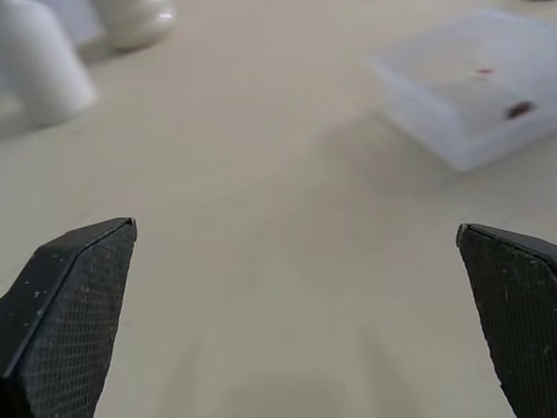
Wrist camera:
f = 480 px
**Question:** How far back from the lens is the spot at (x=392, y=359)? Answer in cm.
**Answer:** 20.9

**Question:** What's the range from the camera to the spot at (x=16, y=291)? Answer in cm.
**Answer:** 6.7

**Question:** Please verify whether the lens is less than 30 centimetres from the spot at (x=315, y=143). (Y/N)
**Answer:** N

